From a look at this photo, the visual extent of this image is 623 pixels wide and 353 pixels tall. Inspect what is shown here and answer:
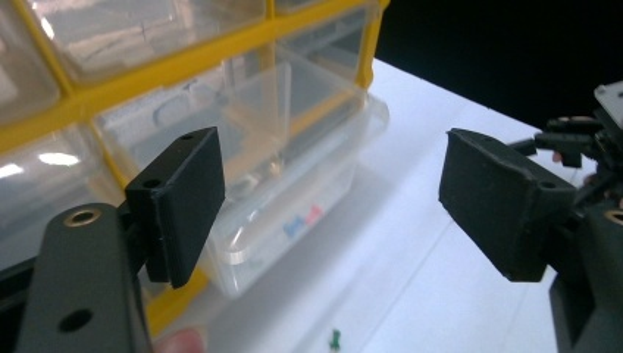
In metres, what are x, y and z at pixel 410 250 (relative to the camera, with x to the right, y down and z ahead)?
(0.108, 0.080, 0.339)

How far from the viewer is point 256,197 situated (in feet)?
0.41

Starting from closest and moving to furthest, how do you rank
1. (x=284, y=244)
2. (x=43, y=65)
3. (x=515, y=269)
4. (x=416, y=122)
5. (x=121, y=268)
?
1. (x=121, y=268)
2. (x=515, y=269)
3. (x=43, y=65)
4. (x=284, y=244)
5. (x=416, y=122)

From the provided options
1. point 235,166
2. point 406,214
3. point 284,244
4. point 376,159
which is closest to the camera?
point 284,244

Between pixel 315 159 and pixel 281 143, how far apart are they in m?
0.12

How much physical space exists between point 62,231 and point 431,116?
52.0 centimetres

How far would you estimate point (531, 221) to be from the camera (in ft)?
0.25

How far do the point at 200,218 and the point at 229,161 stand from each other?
143mm

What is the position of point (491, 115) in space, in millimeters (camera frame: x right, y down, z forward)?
(302, -100, 525)

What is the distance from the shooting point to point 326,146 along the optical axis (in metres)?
0.15

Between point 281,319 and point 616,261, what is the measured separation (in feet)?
0.86

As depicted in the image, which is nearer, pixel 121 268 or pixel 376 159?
pixel 121 268

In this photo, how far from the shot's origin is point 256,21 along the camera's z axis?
0.20 m

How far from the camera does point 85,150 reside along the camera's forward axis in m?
0.15

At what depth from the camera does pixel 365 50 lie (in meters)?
0.31

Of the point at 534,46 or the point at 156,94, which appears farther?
the point at 534,46

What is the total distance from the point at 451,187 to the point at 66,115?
0.518 ft

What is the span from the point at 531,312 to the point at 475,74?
78.9 cm

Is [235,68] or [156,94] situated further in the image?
[235,68]

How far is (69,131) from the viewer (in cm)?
14.3

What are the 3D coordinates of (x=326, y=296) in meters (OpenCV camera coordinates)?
(0.016, 0.113, 0.298)

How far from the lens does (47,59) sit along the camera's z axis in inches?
4.85

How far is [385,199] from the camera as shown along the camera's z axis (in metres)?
0.39
